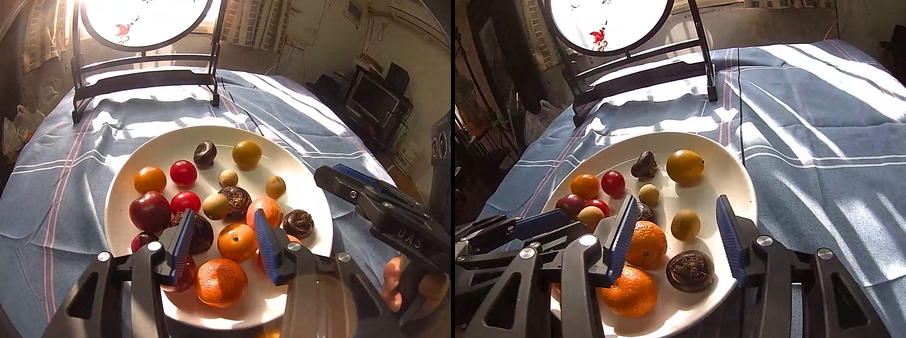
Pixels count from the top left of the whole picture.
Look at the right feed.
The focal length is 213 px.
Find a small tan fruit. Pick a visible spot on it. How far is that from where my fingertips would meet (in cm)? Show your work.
Where the fingertips would meet: pixel (679, 205), depth ≈ 12.9 cm
Small tan fruit: pixel (685, 225), depth ≈ 17.9 cm
Forward = object depth − fingertip depth = 17.9 − 12.9 = 5.0 cm
Right of the fingertips ≈ 0.6 cm
Down from the fingertips ≈ 3.3 cm
Distance = √(forward² + right² + down²) = √(5.0² + 0.6² + 3.3²) = 6.0 cm
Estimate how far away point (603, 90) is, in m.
0.505
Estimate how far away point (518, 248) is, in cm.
22.8
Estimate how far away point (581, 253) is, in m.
0.068
